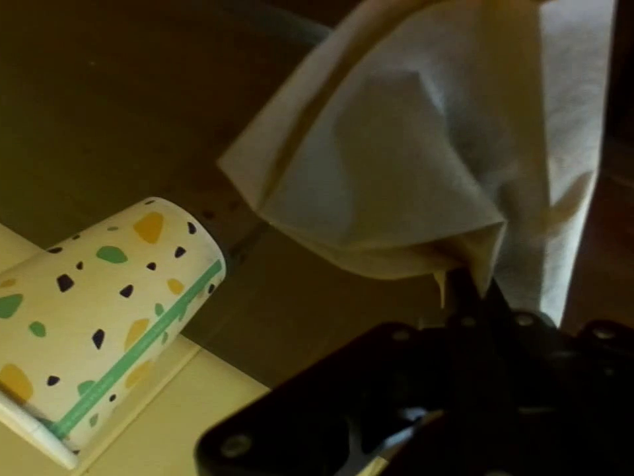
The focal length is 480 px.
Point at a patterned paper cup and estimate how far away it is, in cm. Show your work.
Pixel: (98, 317)
Edge pixels: (7, 390), (166, 200)
Apparent size = sqrt((166 - 7)^2 + (390 - 200)^2) = 248 px
Actual size ≈ 10.6 cm
Depth = focal length * actual size / apparent size = 480 * 10.6 / 248 = 20.5 cm
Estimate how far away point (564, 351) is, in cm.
10.7
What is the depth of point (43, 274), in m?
0.200
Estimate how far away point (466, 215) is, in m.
0.144
